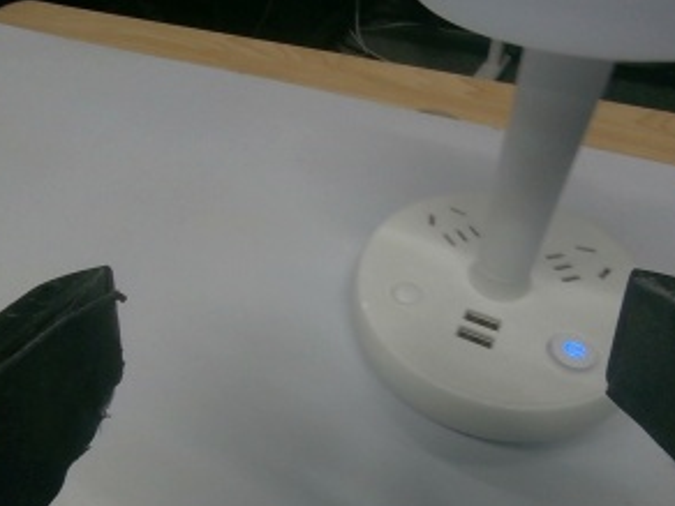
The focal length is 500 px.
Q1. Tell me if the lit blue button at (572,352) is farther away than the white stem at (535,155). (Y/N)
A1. Y.

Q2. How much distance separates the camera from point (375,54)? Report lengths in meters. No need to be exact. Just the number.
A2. 1.68

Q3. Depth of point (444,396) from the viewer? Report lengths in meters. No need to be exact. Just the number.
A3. 0.18

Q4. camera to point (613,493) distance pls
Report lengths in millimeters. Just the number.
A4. 178

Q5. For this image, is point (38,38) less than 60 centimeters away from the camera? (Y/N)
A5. Y.

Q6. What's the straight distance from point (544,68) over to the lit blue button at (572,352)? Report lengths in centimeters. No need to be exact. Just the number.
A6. 10

